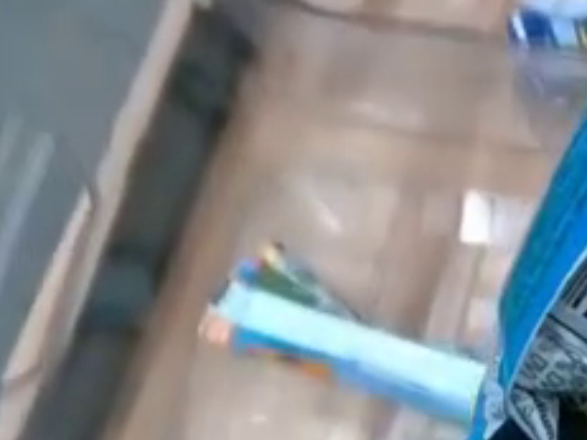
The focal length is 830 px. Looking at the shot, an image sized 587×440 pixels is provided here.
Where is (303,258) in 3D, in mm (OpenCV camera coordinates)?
(5, 14, 306)

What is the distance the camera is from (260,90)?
33.6 cm

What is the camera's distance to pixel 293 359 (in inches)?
11.50

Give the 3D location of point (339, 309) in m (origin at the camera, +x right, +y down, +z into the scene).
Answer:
(0.017, 0.031, 0.291)

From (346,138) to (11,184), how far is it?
0.433 feet

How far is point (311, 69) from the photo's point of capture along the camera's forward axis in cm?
33.3

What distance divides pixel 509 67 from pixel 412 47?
39mm

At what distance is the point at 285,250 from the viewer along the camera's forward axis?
1.015 feet

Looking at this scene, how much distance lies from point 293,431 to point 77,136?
0.476 ft

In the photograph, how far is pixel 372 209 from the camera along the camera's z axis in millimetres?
305

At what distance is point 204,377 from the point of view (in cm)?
30.1

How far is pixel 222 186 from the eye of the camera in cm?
32.6

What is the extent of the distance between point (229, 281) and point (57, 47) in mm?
130

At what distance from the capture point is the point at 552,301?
9.2 cm

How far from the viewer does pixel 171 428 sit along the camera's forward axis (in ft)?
0.98

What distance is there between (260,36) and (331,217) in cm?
8.1

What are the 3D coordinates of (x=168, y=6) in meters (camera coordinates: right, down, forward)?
(-0.044, -0.079, 0.335)
